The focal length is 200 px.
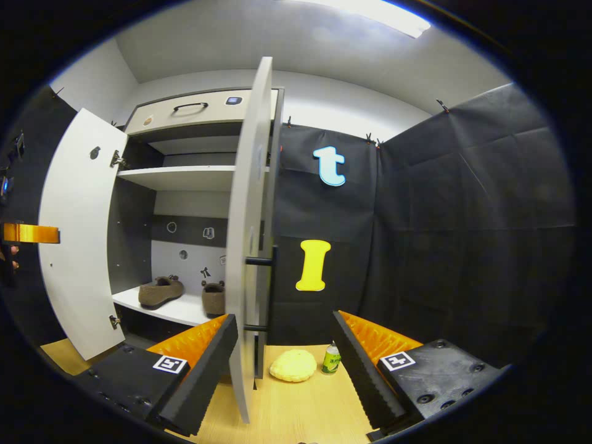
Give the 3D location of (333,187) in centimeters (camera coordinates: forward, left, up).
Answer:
(104.4, -20.4, 21.5)

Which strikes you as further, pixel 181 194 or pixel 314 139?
pixel 314 139

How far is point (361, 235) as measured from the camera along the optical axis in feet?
3.394

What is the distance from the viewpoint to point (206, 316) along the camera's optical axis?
0.460m

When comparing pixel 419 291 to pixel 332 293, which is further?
pixel 332 293

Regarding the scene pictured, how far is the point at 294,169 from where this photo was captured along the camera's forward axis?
102.6 cm

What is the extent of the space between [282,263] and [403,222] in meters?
0.647

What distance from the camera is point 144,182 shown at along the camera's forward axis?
0.551 meters

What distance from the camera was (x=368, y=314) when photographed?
3.121 feet

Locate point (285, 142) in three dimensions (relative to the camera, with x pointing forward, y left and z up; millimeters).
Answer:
(1047, 55, 516)

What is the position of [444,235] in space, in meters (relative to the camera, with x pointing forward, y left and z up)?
(0.608, -0.589, -0.056)

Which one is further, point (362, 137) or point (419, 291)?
point (362, 137)

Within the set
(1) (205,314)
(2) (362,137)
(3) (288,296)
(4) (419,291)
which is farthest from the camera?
(2) (362,137)

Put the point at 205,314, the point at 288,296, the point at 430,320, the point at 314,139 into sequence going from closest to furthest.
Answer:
the point at 205,314, the point at 430,320, the point at 288,296, the point at 314,139

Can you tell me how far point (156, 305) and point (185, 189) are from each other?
50.2cm

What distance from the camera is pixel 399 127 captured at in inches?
54.04

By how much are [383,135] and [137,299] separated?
72.76 inches

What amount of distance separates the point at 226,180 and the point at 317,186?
56.7cm

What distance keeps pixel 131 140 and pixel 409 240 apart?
1.240 metres

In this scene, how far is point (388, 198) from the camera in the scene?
3.269 ft

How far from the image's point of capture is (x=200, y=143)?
24.87 inches

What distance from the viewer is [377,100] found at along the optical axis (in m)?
1.417

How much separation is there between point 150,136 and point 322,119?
1173 millimetres
